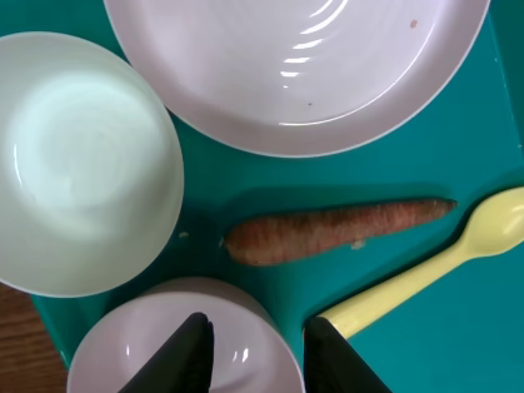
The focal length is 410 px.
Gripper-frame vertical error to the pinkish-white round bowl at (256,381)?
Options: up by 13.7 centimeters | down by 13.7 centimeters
down by 13.7 centimeters
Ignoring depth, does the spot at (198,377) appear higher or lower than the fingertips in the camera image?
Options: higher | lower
lower
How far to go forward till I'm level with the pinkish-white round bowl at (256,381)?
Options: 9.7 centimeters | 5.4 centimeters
9.7 centimeters
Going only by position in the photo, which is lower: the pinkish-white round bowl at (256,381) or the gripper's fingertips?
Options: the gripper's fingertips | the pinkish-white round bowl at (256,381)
the pinkish-white round bowl at (256,381)
